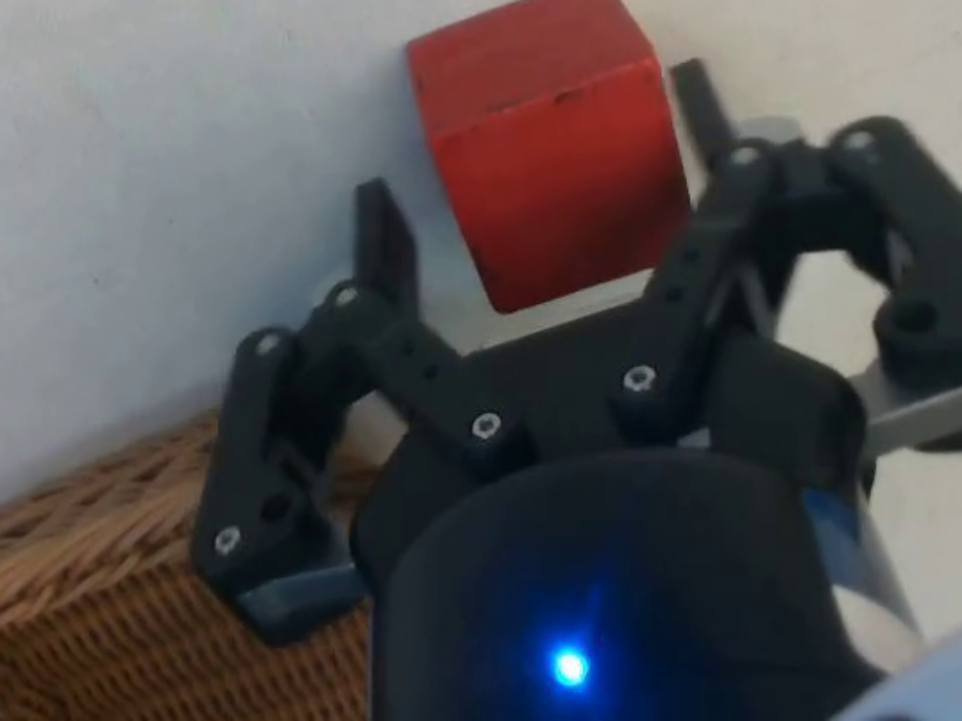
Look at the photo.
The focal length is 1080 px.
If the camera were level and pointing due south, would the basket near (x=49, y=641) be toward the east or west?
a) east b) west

a)

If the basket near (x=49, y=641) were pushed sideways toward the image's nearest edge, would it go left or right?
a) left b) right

a)

